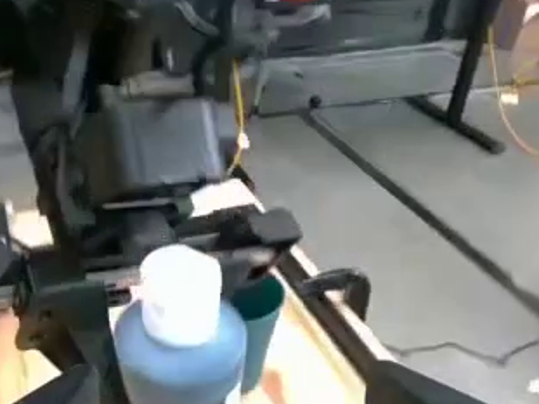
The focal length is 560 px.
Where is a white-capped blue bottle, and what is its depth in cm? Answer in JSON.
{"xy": [181, 337], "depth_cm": 19.3}
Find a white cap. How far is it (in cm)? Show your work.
Location: (181, 271)
Endpoints: (181, 245), (181, 345)
Size in pixels = 345 - 245 = 100 px
Real size ≈ 3.5 cm
Depth = focal length × real size / size in pixels = 560 × 3.5 / 100 = 19.6 cm
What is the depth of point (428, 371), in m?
1.695
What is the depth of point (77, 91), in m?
0.244
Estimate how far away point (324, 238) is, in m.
2.253
